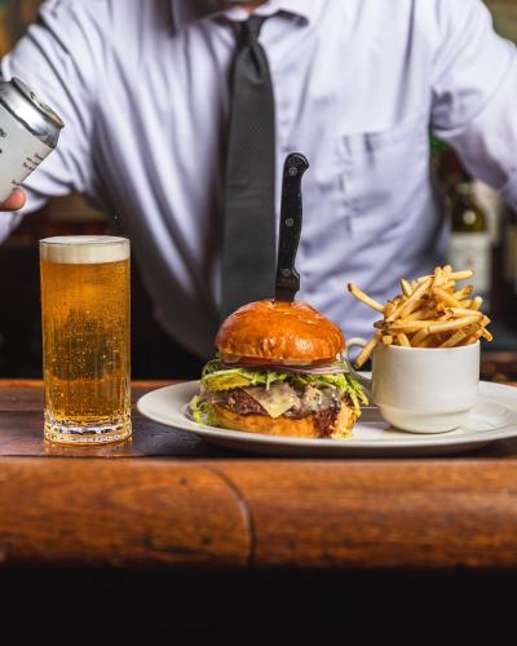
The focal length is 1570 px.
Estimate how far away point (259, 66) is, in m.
1.85
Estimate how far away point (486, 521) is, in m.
1.02
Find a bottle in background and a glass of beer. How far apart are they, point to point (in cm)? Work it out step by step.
Bottle in background: at (471, 239), depth ≈ 211.4 cm
Glass of beer: at (87, 339), depth ≈ 117.9 cm
Gap in the image plane ≈ 43.4 cm
Depth gap = 211.4 − 117.9 = 93.5 cm
Straight-line distance = √(gap in the image plane² + depth gap²) = √(43.4² + 93.5²) = 103.1 cm
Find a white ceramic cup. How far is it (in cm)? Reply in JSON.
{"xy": [423, 385], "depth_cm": 117.9}
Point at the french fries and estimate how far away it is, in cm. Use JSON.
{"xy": [427, 314], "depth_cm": 118.7}
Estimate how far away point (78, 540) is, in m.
1.02
